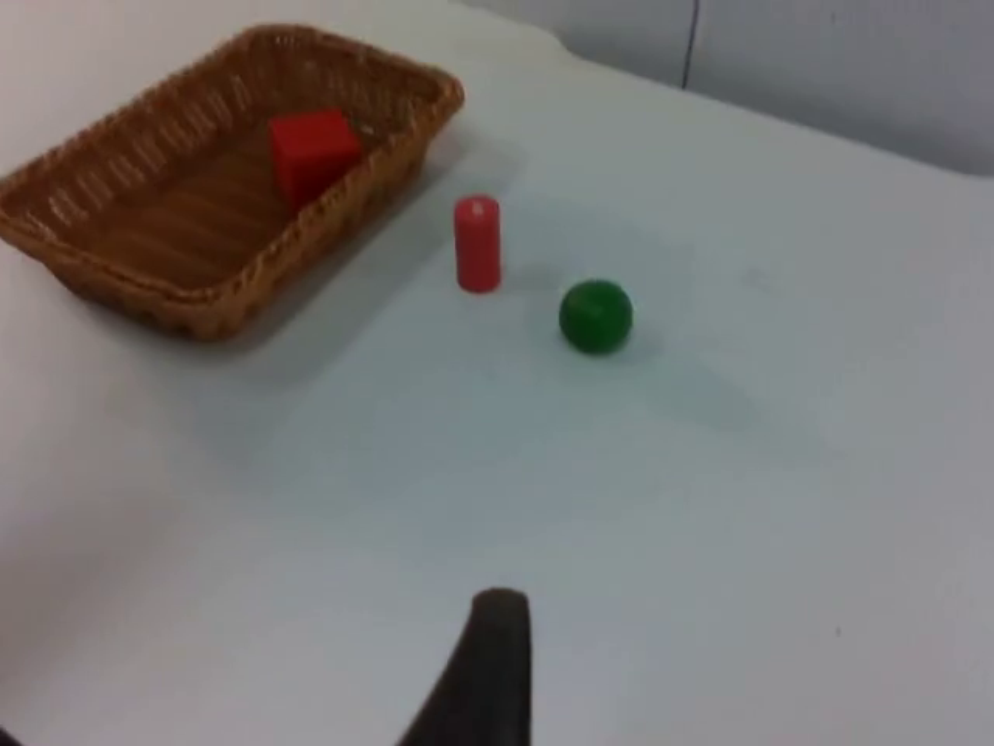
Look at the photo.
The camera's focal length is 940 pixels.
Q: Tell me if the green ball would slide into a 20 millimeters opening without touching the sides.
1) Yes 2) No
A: 2
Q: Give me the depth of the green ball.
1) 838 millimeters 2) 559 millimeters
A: 2
